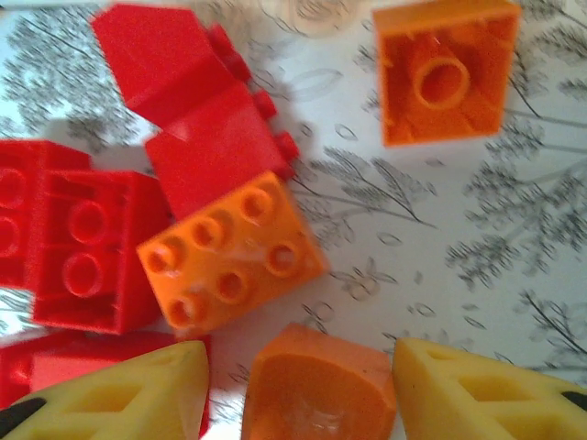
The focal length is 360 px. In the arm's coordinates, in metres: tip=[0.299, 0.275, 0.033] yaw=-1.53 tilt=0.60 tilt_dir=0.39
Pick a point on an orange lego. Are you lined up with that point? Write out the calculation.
Orange lego: pixel (445, 49)
Where the gripper would land if lowered straight down: (300, 356)
Gap right in the image ≈ 0.039 m
Gap up in the image ≈ 0.076 m
Image right, in the arm's axes = (cos(yaw), sin(yaw)) = (cos(-1.53), sin(-1.53)) = (0.041, -0.999)
Image up, in the arm's axes = (-sin(yaw), cos(yaw)) = (0.999, 0.041)
Move = gap right × image right + gap up × image up = 0.039 × (0.041, -0.999) + 0.076 × (0.999, 0.041) = (0.078, -0.036) m
Goal = tip + move = (0.299, 0.275) + (0.078, -0.036) = (0.377, 0.239) m
Distance to move = √(0.078² + (-0.036)²) = 0.086 m
Lined up (within 0.02 m)? 0.086 ≥ 0.02, so no
